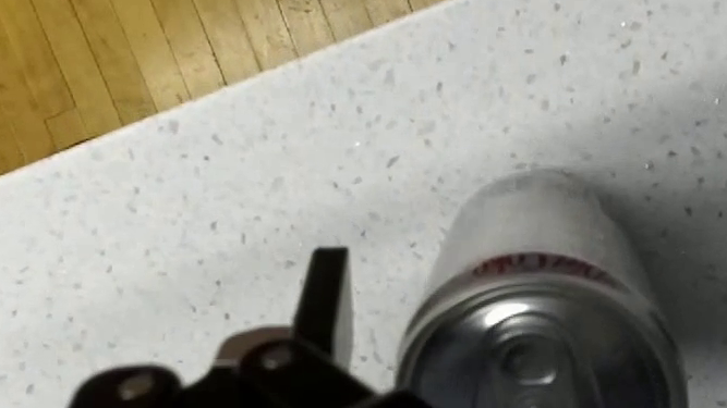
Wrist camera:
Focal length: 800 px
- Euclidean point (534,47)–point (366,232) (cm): 7.7
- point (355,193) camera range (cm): 25.0
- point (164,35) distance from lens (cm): 116.9
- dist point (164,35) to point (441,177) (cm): 100.4
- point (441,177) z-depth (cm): 24.4
